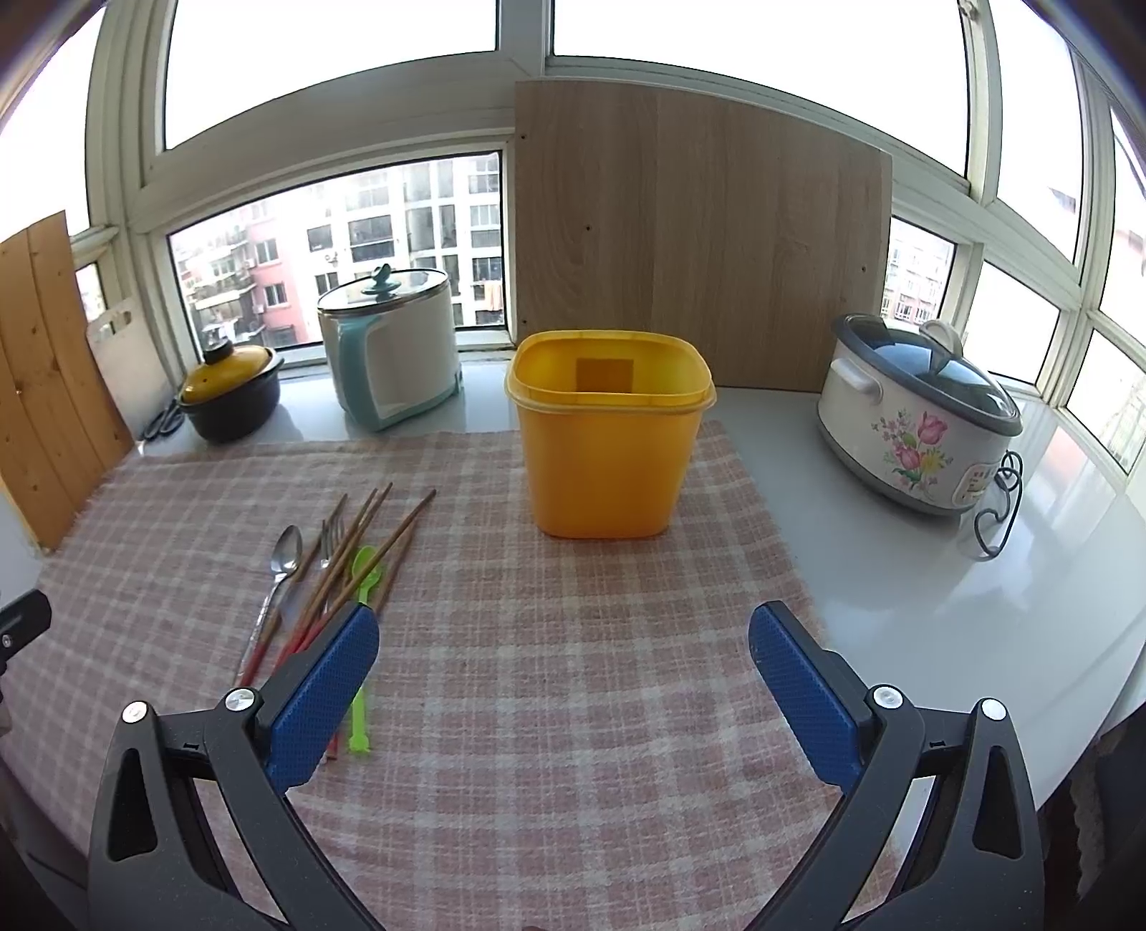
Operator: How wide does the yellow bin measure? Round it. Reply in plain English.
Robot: The yellow bin: about 12 centimeters.
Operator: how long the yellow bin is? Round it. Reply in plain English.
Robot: Roughly 17 centimeters.
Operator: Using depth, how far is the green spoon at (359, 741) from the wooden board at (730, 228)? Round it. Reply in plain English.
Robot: About 64 centimeters, straight-line.
